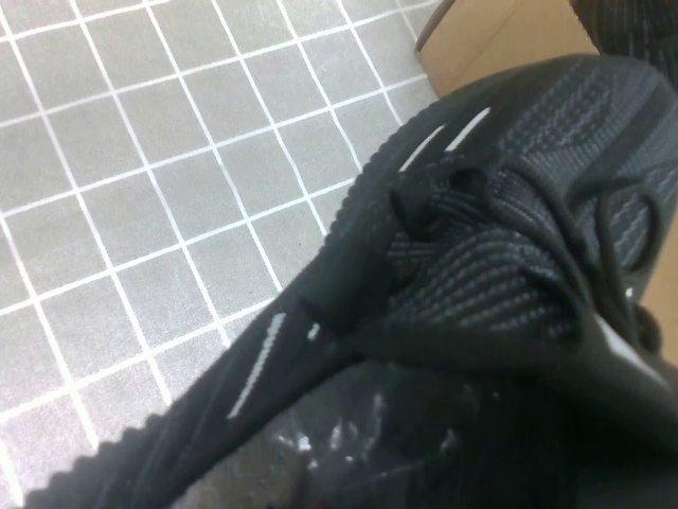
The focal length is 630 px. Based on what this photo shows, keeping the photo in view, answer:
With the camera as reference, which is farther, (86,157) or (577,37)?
(86,157)

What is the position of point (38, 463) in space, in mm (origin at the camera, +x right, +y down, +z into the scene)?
(-139, 96, 306)

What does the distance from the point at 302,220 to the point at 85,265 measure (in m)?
0.12

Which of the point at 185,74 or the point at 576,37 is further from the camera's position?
the point at 185,74

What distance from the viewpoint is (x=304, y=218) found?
373 mm

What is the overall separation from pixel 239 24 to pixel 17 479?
11.03 inches

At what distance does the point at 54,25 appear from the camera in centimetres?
36.4

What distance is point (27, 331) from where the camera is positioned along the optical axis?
320 millimetres

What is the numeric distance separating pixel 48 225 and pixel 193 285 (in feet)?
0.26

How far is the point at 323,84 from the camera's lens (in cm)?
39.9

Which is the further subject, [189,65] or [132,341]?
[189,65]

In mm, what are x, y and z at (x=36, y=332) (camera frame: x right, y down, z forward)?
(-146, 35, 321)

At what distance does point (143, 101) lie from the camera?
1.201 feet

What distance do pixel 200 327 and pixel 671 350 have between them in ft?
0.80

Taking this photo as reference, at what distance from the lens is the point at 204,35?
0.39 m

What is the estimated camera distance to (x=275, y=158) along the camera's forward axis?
378 mm

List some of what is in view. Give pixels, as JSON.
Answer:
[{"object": "shoe", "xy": [498, 212]}]

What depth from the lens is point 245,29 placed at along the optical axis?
1.296ft
